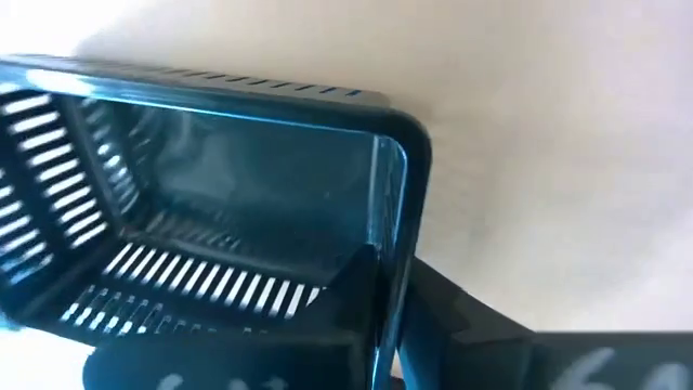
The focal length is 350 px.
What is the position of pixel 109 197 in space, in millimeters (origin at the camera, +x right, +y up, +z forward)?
(-118, 1, 170)

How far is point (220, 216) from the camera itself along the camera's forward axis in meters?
0.172

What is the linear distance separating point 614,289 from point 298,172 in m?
0.153

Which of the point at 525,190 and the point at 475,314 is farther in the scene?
the point at 525,190

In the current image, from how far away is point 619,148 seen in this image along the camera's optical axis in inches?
4.95

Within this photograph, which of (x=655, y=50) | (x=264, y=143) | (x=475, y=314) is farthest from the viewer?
(x=264, y=143)

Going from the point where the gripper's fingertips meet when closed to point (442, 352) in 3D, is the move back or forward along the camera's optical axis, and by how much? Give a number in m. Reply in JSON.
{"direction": "back", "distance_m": 0.051}

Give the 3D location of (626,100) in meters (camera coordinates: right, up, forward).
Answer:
(0.094, 0.033, 0.117)

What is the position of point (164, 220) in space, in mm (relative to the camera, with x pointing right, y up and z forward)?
(-95, -11, 179)

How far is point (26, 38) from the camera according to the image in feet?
0.504

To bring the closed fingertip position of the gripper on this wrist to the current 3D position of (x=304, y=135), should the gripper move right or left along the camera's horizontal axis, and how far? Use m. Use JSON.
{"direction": "left", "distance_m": 0.028}

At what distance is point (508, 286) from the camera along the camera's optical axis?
0.173 meters

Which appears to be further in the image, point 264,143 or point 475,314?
point 264,143

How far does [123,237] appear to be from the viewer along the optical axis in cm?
17.9

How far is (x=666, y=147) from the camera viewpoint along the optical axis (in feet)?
0.401

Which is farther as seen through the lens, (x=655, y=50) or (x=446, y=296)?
(x=655, y=50)

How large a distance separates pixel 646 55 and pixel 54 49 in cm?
22.9

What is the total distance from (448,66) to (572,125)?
49 millimetres

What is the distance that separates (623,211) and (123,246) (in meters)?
0.229

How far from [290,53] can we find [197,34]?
41mm

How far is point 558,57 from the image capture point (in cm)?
11.5

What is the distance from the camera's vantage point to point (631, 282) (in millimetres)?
155

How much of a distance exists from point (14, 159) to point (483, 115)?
0.585 feet

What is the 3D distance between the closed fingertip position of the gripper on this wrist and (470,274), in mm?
82

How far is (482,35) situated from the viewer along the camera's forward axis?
4.60 inches

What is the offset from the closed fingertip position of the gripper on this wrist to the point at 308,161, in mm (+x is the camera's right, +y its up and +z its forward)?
(-28, 35, 39)

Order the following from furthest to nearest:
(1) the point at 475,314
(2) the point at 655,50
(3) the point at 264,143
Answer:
(3) the point at 264,143
(2) the point at 655,50
(1) the point at 475,314
